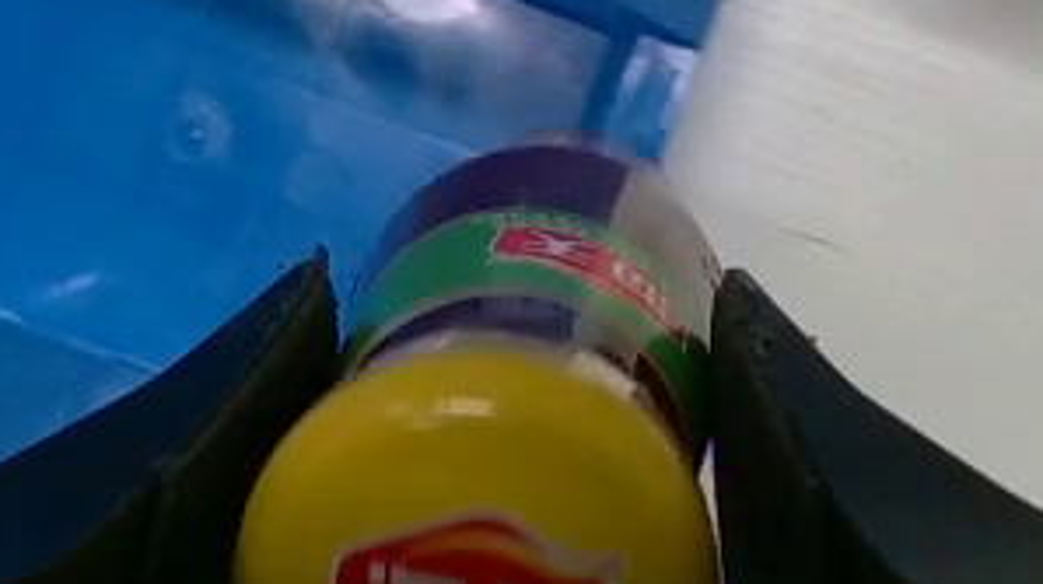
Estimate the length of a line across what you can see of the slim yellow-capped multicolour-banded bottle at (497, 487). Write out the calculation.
True size ≈ 3.1 cm
Edge pixels: (253, 487), (701, 487)
Size in pixels = 701 - 253 = 448 px
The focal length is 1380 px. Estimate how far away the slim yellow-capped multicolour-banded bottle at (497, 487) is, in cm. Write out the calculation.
Distance from the camera = focal length * true size / size in pixels = 1380 * 3.1 / 448 = 9.5 cm
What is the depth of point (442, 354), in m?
0.094
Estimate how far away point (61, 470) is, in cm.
9.1
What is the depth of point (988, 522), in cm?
8.2
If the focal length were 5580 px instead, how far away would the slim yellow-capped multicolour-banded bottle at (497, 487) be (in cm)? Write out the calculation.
Distance from the camera = focal length * true size / size in pixels = 5580 * 3.1 / 448 = 38.6 cm
